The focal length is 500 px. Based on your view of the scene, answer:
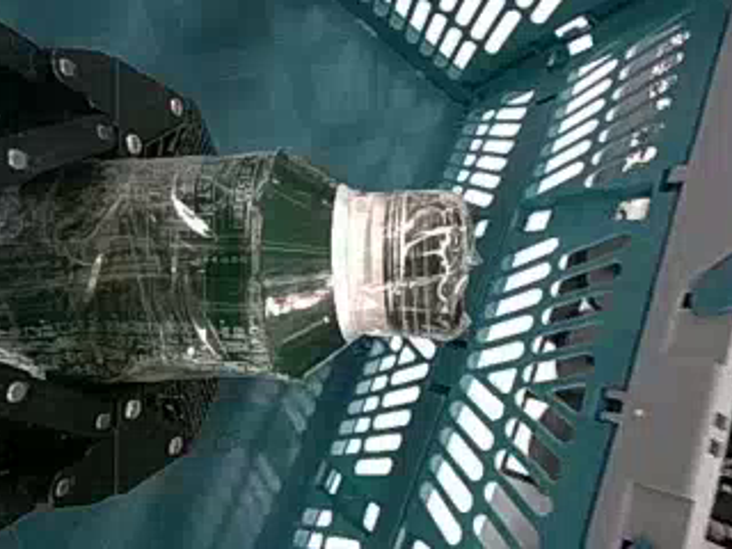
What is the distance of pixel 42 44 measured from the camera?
0.265m

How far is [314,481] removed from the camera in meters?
0.324

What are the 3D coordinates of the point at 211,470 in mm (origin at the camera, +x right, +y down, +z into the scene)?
(-92, 117, 305)

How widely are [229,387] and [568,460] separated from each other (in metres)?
0.205

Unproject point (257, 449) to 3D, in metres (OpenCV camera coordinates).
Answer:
(-0.068, 0.110, 0.318)

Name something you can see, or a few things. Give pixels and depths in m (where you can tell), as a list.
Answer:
- crate (641, 344): 0.169 m
- bottle (195, 268)

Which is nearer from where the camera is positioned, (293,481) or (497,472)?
(497,472)

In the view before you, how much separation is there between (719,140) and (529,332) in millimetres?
106

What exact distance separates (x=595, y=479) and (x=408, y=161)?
263mm

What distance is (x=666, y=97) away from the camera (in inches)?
8.37

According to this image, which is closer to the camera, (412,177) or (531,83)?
(531,83)

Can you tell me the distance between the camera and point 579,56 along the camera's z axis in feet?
0.932

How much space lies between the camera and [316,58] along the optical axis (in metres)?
0.337

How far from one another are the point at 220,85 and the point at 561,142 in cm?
20.4

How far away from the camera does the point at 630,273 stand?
0.187m

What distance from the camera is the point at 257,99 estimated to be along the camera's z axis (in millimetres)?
318

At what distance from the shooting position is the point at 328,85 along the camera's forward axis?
1.117 feet

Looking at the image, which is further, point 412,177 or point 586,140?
point 412,177
